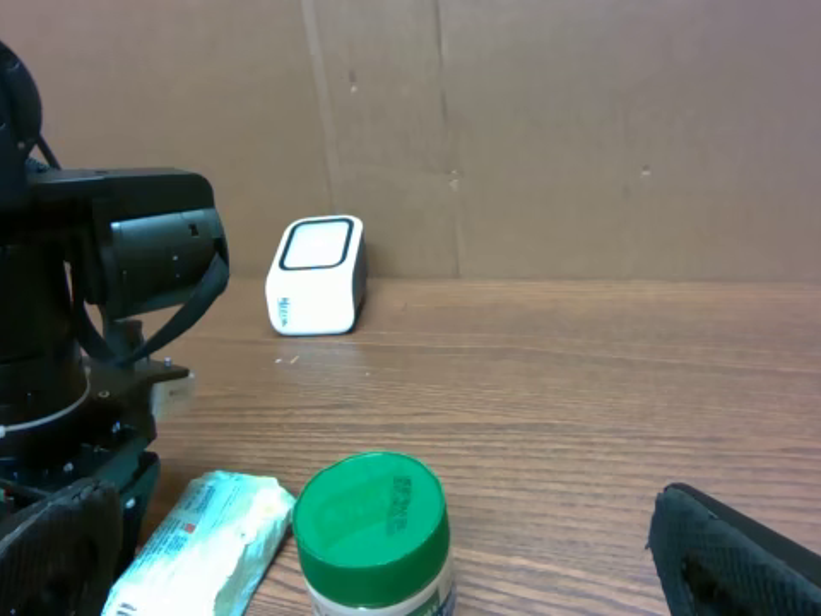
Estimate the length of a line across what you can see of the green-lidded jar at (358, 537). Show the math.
Physical size ≈ 6.1 cm
Endpoints: (299, 543), (449, 529)
Size in the image = √((449 − 299)² + (543 − 529)²) = 151 px
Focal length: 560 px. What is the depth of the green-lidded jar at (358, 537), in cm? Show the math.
Depth = focal length × physical size / size in the image = 560 × 6.1 / 151 = 22.6 cm
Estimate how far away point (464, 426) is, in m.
0.403
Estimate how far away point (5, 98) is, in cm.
21.0
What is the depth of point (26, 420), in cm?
24.6
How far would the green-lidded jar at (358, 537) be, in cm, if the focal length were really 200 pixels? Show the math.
Depth = focal length × physical size / size in the image = 200 × 6.1 / 151 = 8.1 cm
